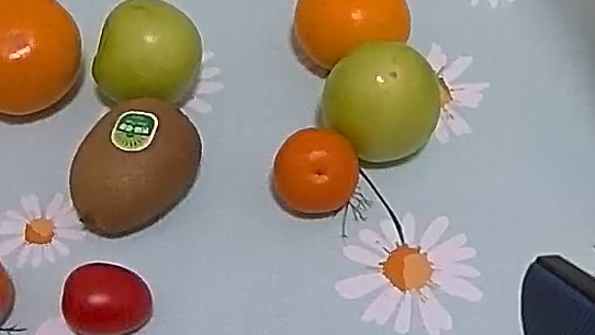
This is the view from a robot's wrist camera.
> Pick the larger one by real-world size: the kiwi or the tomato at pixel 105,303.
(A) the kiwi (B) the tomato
A
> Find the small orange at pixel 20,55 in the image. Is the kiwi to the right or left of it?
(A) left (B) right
B
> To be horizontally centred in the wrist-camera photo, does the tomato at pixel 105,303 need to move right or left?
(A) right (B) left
A
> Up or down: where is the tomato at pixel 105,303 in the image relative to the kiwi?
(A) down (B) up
A
